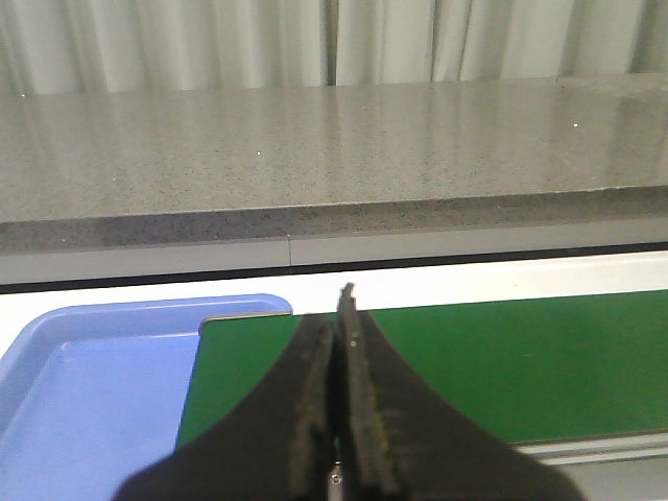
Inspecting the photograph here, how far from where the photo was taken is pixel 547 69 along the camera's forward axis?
4.180 ft

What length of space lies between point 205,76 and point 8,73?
0.406m

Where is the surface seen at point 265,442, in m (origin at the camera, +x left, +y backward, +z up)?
(0.009, -0.068, -0.028)

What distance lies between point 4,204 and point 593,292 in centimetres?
69.1

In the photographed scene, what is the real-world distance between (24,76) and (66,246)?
0.698 meters

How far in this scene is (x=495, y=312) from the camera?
1.458 feet

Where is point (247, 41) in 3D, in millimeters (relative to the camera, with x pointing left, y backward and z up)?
(189, -1116, 404)

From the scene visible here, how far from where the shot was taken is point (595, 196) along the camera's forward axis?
61.9 cm

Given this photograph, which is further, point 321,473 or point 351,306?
point 351,306

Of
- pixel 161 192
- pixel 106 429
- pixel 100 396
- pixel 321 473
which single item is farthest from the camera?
pixel 161 192

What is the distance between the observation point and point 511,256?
2.152 ft

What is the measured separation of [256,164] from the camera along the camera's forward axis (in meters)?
0.722

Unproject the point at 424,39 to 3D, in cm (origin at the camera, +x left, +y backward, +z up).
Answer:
(-20.9, -120.5, 44.1)

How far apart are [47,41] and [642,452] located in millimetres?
1197

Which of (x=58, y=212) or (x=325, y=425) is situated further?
(x=58, y=212)

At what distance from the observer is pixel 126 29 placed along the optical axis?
107.0 cm

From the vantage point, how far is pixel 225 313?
534 mm

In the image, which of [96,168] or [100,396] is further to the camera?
[96,168]

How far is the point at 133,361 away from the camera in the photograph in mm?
498

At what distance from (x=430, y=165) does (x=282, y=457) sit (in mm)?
669

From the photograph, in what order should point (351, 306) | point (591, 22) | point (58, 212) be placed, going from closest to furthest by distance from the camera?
point (351, 306) < point (58, 212) < point (591, 22)

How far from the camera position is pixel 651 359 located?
388mm

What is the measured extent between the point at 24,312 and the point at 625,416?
584 millimetres
